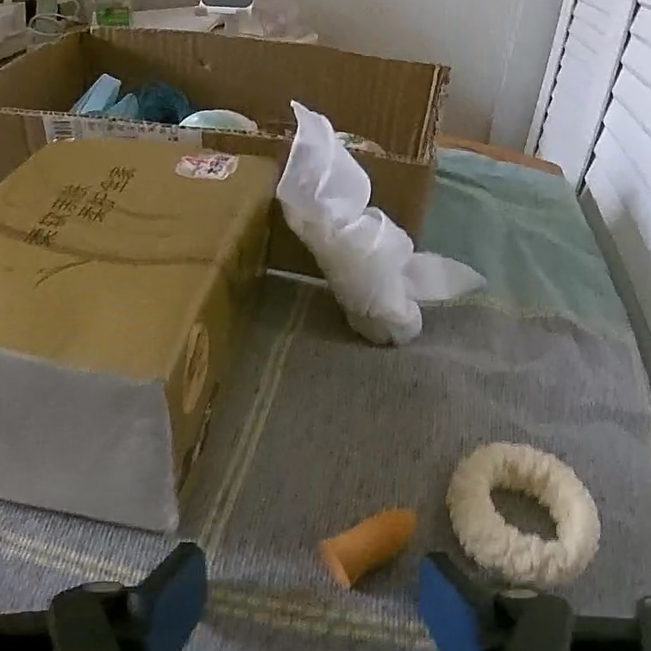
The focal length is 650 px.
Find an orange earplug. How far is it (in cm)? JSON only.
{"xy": [369, 542], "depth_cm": 16.3}
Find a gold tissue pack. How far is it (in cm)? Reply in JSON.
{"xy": [61, 331], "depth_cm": 14.2}
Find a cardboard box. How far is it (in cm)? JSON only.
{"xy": [199, 81], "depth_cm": 34.1}
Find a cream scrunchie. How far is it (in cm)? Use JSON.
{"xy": [522, 525], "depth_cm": 18.0}
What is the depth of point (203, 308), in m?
0.16
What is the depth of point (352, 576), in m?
0.16
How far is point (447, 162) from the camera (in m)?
0.38
